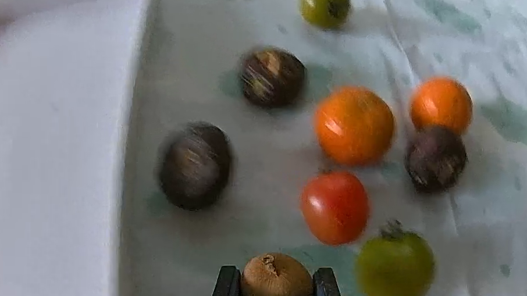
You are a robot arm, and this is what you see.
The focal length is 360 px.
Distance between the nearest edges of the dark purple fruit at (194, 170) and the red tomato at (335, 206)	3.3 centimeters
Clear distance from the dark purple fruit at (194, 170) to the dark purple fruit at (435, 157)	9.3 centimeters
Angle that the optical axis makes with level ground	58 degrees
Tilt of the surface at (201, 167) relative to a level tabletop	30 degrees
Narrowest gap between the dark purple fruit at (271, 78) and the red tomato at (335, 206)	5.6 centimeters
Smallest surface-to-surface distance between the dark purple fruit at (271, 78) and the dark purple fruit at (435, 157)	6.7 centimeters
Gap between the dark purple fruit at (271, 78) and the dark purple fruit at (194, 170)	4.4 centimeters
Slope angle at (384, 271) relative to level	35 degrees
